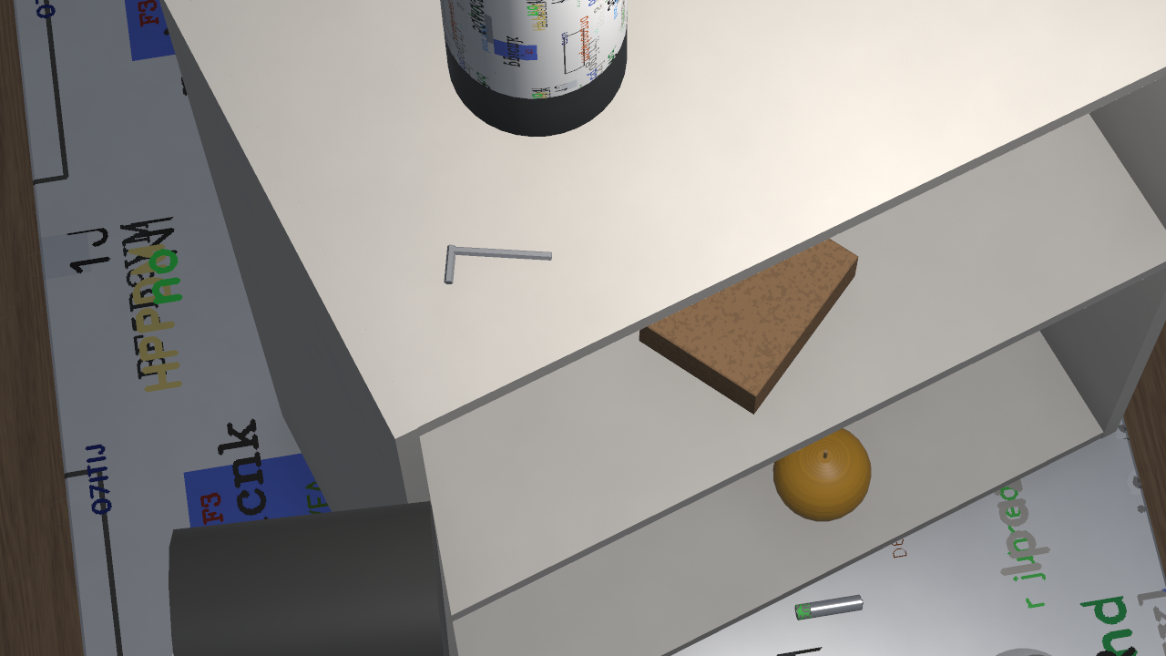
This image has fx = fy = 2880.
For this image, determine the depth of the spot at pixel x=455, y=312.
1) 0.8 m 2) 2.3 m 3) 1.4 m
3
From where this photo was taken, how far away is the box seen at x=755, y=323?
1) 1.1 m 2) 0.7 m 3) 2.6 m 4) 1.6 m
4
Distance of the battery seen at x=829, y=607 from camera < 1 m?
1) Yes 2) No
2
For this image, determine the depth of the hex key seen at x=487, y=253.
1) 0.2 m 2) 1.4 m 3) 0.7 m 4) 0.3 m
2
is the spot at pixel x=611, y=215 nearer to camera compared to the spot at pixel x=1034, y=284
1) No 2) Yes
2
